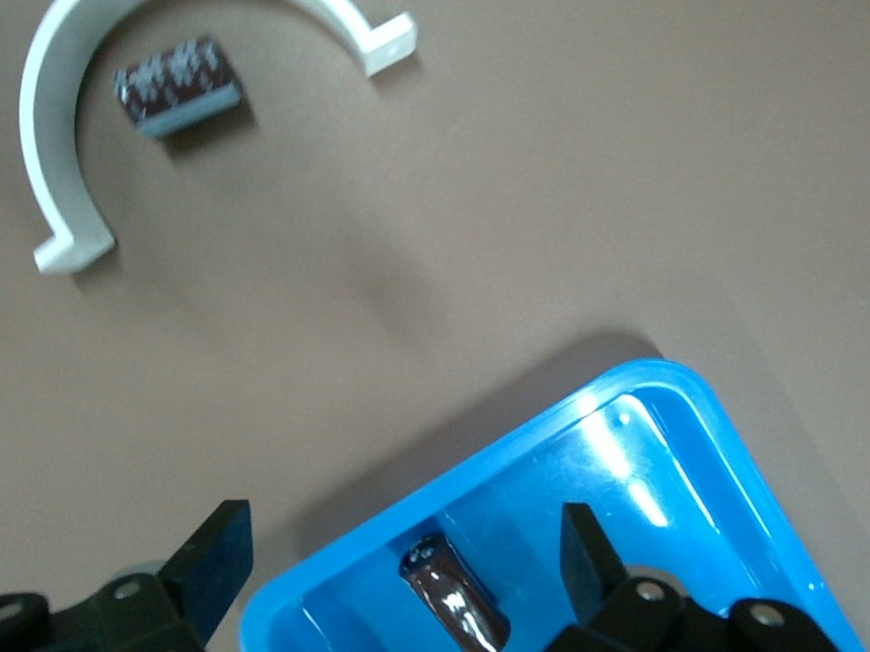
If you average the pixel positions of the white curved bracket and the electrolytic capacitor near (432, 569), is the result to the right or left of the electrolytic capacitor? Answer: left
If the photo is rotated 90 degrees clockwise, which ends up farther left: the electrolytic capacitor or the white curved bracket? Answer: the electrolytic capacitor
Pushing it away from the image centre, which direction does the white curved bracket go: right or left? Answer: left
